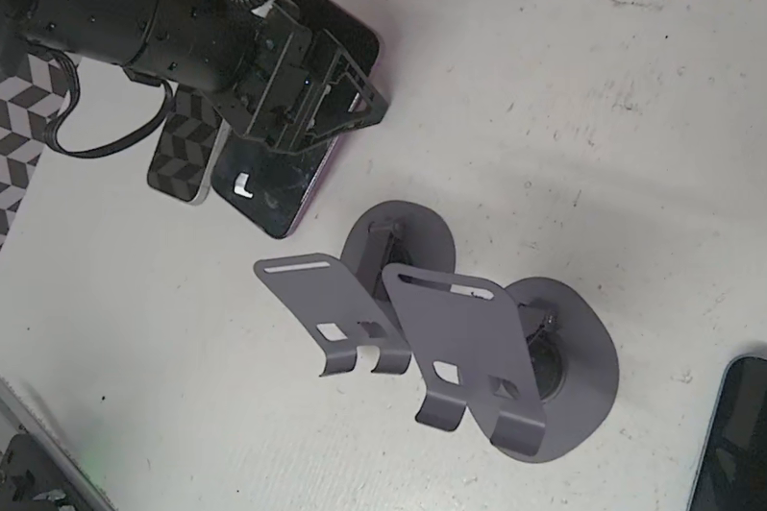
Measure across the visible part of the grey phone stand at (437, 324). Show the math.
Actual size ≈ 15.7 cm
Opposite edges: (311, 254), (604, 417)
Size in pixels = sqrt((604 - 311)^2 + (417 - 254)^2) = 335 px
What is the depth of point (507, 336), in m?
0.24
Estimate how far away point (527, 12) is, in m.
0.38
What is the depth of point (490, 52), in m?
0.39
